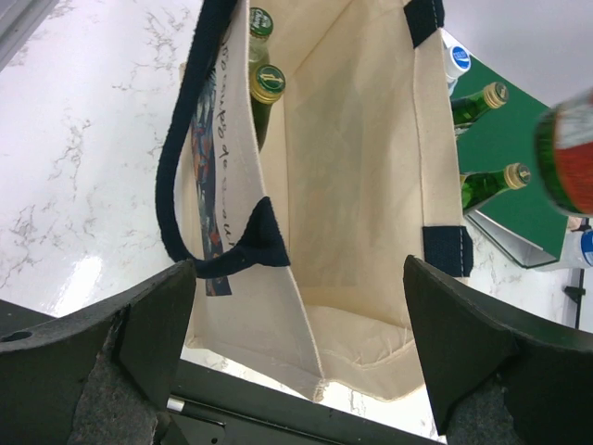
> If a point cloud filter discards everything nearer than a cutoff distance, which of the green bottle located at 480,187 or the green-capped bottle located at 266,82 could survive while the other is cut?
the green bottle
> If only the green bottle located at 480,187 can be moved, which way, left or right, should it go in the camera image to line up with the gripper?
left
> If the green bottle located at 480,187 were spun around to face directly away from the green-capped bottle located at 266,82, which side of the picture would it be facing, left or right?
right
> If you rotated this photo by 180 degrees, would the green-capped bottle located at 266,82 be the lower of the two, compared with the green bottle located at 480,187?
yes
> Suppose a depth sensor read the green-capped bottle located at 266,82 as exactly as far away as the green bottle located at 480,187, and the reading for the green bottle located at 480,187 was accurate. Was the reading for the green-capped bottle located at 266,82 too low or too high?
too high
